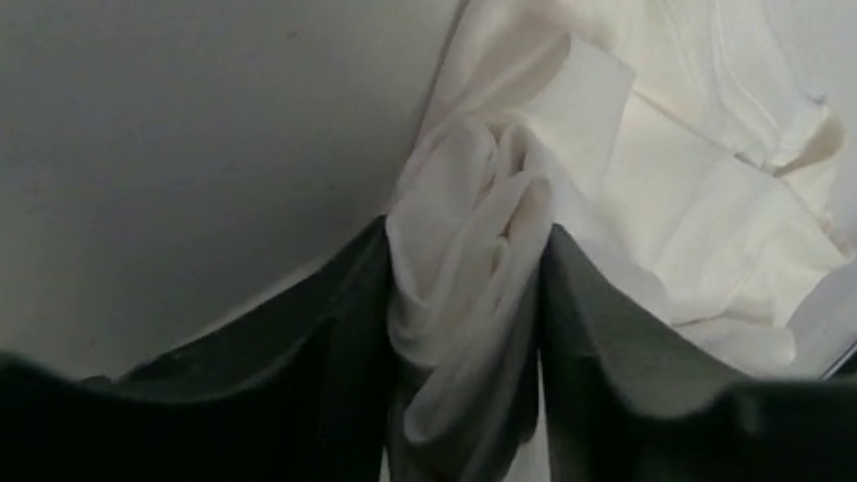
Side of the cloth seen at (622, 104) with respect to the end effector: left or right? right
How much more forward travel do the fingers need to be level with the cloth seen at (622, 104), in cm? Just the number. 3.0
